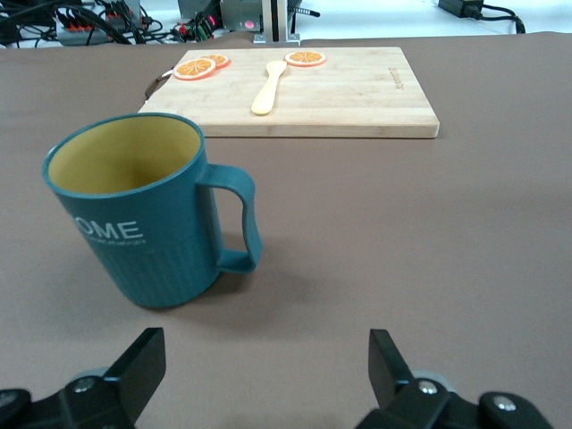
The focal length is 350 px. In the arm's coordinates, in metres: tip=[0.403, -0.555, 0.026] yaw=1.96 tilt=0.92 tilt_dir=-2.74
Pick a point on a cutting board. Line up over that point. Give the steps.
Cutting board: at (364, 93)
Going straight down, the gripper lands at: (272, 380)
Offset right in the picture ≈ 0.102 m
Offset up in the picture ≈ 0.320 m
Picture right, in the arm's axes = (cos(yaw), sin(yaw)) = (cos(1.96), sin(1.96)) = (-0.379, 0.925)
Picture up, in the arm's axes = (-sin(yaw), cos(yaw)) = (-0.925, -0.379)
Move = offset right × picture right + offset up × picture up = 0.102 × (-0.379, 0.925) + 0.320 × (-0.925, -0.379) = (-0.335, -0.027) m
Target = tip + move = (0.403, -0.555) + (-0.335, -0.027) = (0.068, -0.582) m
Length of the move = √((-0.335)² + (-0.027)²) = 0.336 m
Lined up before the move (within 0.02 m)? 0.336 ≥ 0.02, so no
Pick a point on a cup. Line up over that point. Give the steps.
Cup: at (134, 179)
Going straight down, the gripper lands at: (272, 380)
Offset right in the picture ≈ -0.094 m
Offset up in the picture ≈ 0.114 m
Picture right, in the arm's axes = (cos(yaw), sin(yaw)) = (cos(1.96), sin(1.96)) = (-0.379, 0.925)
Picture up, in the arm's axes = (-sin(yaw), cos(yaw)) = (-0.925, -0.379)
Move = offset right × picture right + offset up × picture up = -0.094 × (-0.379, 0.925) + 0.114 × (-0.925, -0.379) = (-0.070, -0.130) m
Target = tip + move = (0.403, -0.555) + (-0.070, -0.130) = (0.333, -0.685) m
Length of the move = √((-0.070)² + (-0.130)²) = 0.148 m
Lined up before the move (within 0.02 m)? 0.148 ≥ 0.02, so no
